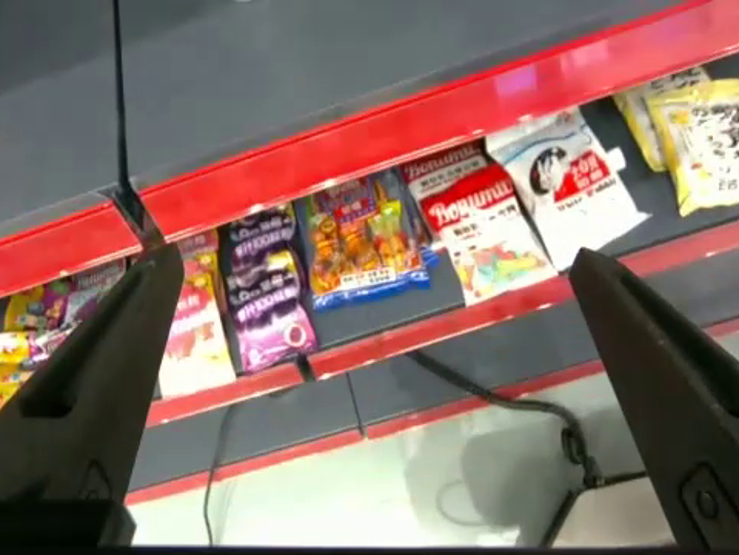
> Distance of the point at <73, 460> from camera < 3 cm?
nope
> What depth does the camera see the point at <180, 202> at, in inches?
12.7 in
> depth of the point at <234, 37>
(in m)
0.359 m
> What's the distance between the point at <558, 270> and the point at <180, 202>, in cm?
52.0 cm
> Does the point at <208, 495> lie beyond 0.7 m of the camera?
yep
